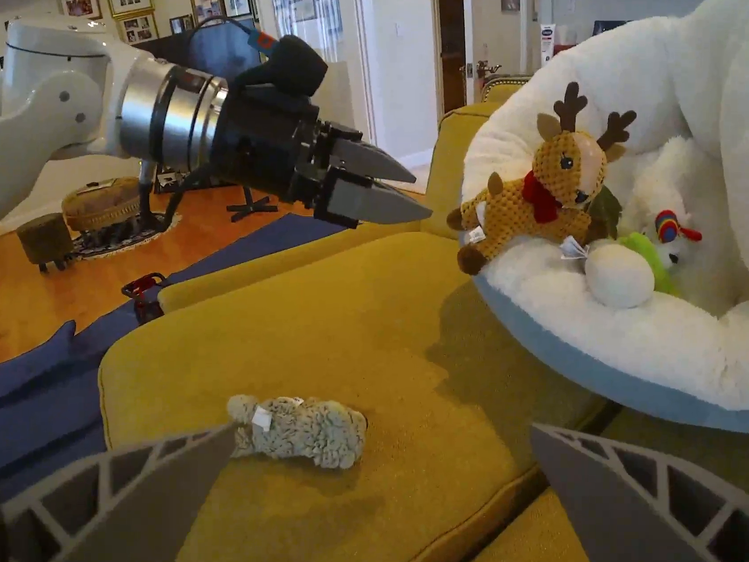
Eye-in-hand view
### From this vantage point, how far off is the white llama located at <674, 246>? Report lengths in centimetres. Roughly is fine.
43 centimetres.

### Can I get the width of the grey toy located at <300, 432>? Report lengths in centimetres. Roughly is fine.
5 centimetres.

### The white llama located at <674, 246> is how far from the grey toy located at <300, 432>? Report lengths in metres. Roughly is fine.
0.42 metres.

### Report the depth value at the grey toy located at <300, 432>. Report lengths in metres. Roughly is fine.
0.37 metres.

